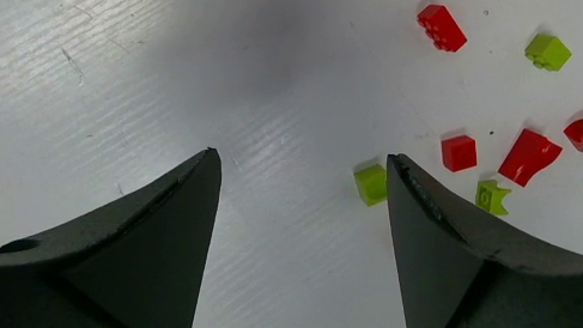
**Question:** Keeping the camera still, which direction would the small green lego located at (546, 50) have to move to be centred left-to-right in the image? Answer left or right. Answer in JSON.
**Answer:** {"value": "left"}

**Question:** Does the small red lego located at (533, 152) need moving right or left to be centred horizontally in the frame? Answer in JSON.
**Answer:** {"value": "left"}

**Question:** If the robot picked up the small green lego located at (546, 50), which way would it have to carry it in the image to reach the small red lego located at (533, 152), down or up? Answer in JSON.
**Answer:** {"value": "down"}

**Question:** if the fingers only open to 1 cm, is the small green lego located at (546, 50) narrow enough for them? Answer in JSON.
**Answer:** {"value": false}

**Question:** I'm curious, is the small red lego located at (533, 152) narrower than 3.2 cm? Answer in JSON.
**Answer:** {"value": true}

